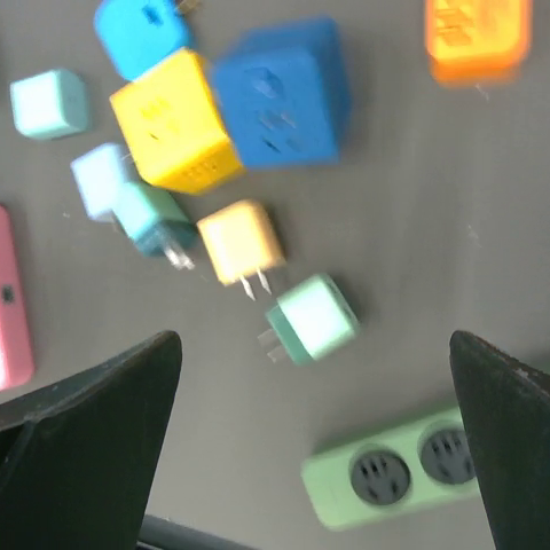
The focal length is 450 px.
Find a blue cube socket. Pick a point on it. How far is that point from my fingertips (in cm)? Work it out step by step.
Where the fingertips would meet: pixel (315, 339), depth ≈ 14.9 cm
Blue cube socket: pixel (282, 86), depth ≈ 22.7 cm
Forward = object depth - fingertip depth = 22.7 - 14.9 = 7.8 cm
Right of the fingertips ≈ -1.9 cm
Down from the fingertips ≈ -11.8 cm
Distance = sqrt(forward^2 + right^2 + down^2) = sqrt(7.8^2 + (-1.9)^2 + (-11.8)^2) = 14.3 cm
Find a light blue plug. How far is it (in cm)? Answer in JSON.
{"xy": [47, 100], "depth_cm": 32.6}
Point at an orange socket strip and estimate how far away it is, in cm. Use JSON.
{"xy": [478, 39], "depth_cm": 23.8}
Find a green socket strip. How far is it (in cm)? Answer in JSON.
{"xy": [411, 466], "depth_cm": 26.2}
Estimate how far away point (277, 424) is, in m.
0.315
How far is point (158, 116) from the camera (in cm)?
26.3
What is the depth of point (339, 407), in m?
0.302
